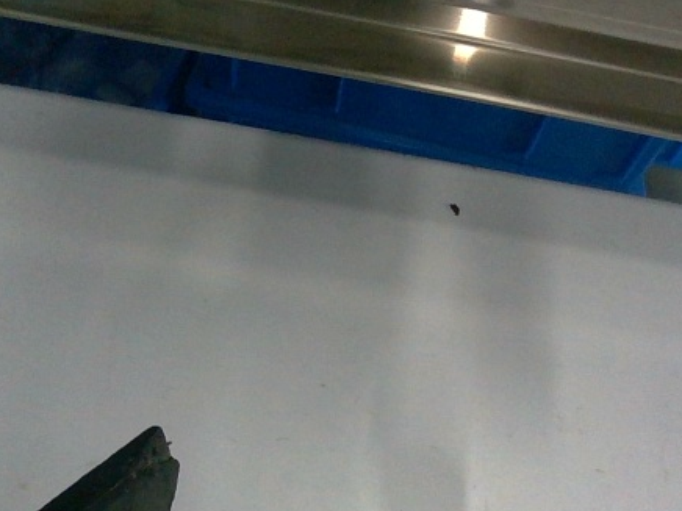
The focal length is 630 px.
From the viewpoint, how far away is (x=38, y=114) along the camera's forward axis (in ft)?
0.966

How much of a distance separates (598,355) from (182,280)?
0.173 m

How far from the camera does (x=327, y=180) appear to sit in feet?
0.937

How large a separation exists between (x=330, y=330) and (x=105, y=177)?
11.9 cm

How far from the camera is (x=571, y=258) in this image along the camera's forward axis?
0.274 m

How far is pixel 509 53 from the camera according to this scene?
0.211 meters

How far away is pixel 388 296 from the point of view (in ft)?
0.850

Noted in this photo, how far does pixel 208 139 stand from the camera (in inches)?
11.52

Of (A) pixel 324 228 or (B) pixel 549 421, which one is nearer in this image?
(B) pixel 549 421

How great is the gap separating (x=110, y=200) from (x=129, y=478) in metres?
0.209

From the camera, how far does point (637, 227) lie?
0.934ft

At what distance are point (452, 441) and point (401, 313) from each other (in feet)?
0.182

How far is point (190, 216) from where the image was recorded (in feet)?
0.894

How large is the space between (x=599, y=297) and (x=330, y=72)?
14.9 cm

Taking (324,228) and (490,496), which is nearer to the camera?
(490,496)

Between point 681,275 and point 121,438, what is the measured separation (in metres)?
0.243

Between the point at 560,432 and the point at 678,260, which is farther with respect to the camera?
the point at 678,260

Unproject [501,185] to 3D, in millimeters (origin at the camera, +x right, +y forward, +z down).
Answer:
(74, 291, -33)

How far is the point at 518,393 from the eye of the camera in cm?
24.1

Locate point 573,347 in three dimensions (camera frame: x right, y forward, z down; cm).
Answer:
(9.6, 25.3, 3.8)

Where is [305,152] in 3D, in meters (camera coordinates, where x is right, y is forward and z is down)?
(-0.016, 0.293, -0.047)
